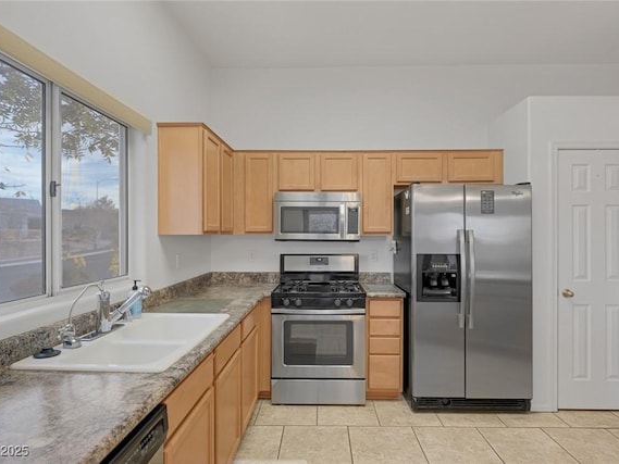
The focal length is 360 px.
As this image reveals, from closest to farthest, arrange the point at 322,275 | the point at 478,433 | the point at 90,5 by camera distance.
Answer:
the point at 90,5, the point at 478,433, the point at 322,275

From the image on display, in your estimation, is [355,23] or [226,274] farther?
[226,274]

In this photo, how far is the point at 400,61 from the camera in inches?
144

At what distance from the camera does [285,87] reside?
12.6 feet

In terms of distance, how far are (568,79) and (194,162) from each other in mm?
3835

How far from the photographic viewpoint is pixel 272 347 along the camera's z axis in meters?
3.09

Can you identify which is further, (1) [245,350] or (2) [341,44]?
(2) [341,44]

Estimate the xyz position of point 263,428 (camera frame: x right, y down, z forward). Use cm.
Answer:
(-34, 147, 269)

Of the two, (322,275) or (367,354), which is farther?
(322,275)

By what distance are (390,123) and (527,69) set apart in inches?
60.0

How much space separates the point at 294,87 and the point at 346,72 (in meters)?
0.58

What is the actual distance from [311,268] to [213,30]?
7.75 ft

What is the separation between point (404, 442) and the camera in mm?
2491

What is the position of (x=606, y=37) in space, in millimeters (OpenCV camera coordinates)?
(2627, -1721, 3135)

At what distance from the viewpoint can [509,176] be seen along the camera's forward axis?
329cm

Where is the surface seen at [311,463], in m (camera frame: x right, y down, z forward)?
(0.02, 1.46, 2.27)

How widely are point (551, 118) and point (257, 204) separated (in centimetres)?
266

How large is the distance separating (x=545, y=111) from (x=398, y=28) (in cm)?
141

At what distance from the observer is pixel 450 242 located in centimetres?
291

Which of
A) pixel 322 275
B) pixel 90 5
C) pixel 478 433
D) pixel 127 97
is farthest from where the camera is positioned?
pixel 322 275

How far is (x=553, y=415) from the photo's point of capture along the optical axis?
112 inches

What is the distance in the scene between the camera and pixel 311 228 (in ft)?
11.3

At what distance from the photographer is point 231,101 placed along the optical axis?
12.7 feet
